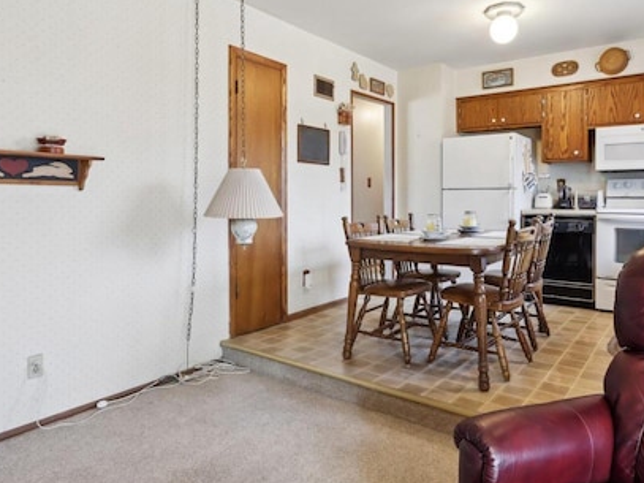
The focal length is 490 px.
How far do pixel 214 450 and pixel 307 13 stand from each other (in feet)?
10.4

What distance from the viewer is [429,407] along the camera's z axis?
2523 millimetres

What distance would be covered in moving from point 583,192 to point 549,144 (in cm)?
62

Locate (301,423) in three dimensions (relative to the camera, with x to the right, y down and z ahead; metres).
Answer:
(-0.10, 0.94, 2.64)

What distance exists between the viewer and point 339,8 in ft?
12.1

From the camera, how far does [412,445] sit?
7.80 ft

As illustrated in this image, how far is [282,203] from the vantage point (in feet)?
13.5

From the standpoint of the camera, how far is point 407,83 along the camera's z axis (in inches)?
216

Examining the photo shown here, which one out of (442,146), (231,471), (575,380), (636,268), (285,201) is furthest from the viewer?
(442,146)

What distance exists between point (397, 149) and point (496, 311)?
3164mm

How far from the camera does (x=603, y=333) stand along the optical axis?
3614 millimetres

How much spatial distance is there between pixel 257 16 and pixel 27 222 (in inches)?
88.7

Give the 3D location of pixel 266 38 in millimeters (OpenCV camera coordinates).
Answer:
(-436, -1631, 3869)

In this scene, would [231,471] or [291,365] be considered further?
[291,365]

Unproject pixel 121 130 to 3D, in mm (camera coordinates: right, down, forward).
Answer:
(-1199, -673, 3005)

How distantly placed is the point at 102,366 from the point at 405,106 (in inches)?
160

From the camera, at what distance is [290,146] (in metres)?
4.17

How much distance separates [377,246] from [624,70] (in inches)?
130

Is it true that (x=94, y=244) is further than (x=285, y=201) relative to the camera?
No

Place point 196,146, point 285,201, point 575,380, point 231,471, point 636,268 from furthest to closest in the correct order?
point 285,201
point 196,146
point 575,380
point 231,471
point 636,268

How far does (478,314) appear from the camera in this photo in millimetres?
2652

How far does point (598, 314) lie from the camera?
165 inches
